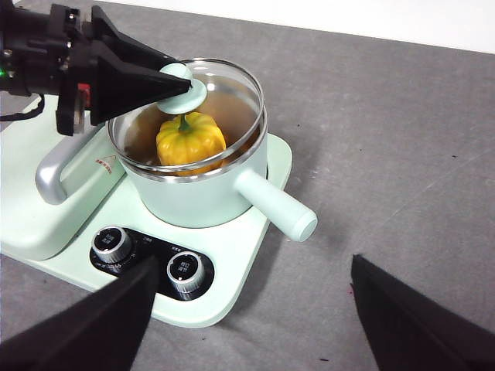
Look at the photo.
### Which side of the frame must the pot @ (x=202, y=200) be shifted toward so it is in line with the gripper?
right

### Is the lid @ (x=237, y=87) within reach for the gripper fingertips if they can only go 20 centimetres in a straight line?
no

### Picture-wise, does getting the pot @ (x=202, y=200) to the lid @ (x=237, y=87) require moving it down or up?
up

### Based on the image, should the gripper go right or left to steer clear of the pumpkin @ (x=189, y=139)?
right

### Assess: does a 50 centimetres forward motion of the gripper leave the fingertips short of the pot @ (x=202, y=200)?
no

### If the robot picked up the pumpkin @ (x=189, y=139), which way would it have to carry it in the image to reach the pot @ (x=202, y=200), down or up?
down

### Is advancing the gripper 70 centimetres too little to take its fingertips up to the pumpkin @ (x=189, y=139)?
no

